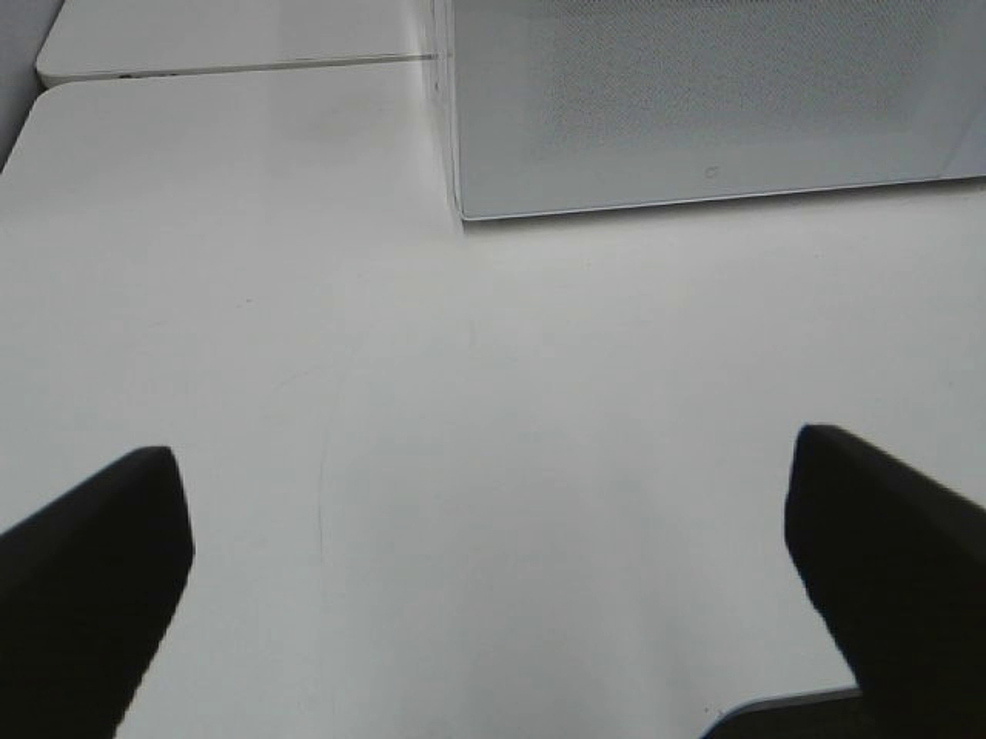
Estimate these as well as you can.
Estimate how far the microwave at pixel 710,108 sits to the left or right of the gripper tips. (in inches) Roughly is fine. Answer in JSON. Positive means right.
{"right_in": 6}

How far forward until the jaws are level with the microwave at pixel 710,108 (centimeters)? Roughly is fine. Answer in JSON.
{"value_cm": 41}

